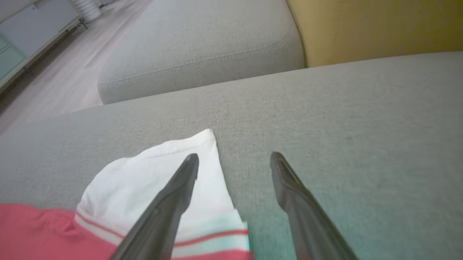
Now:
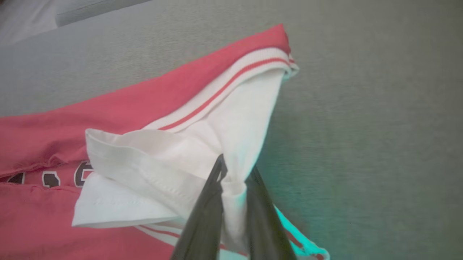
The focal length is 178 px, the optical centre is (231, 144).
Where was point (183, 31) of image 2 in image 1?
[245, 169]
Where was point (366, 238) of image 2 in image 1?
out of view
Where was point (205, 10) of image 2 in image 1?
[275, 129]
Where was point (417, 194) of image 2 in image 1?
out of view
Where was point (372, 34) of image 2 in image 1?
out of view
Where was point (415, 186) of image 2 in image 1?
out of view
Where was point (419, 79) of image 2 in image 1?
out of view
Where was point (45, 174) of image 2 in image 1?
out of view
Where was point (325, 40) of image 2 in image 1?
out of view
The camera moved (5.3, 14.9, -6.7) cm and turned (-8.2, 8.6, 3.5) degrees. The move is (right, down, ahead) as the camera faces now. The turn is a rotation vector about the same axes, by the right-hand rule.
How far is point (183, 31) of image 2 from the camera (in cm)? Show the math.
In image 1: (245, 169)
Lens distortion: small
Without the rotation = (245, 169) rotated by (8.2, -8.6, -3.5) degrees = (219, 143)
Shift in y = 143 - 31 = 112 px
Pixels from centre = 143 - 144 = -1 px
Depth = (focal length · move down - pixels from centre · move ahead) / shift = (178 · 14.9 - (-1) · (-6.7)) / 112 = (2652.2 - 6.7) / 112 = 2645.5 / 112 = 23.6 cm
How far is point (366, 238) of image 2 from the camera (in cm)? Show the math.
In image 1: out of view, so can't triangulate
Estimated depth ≈ 12.3 cm
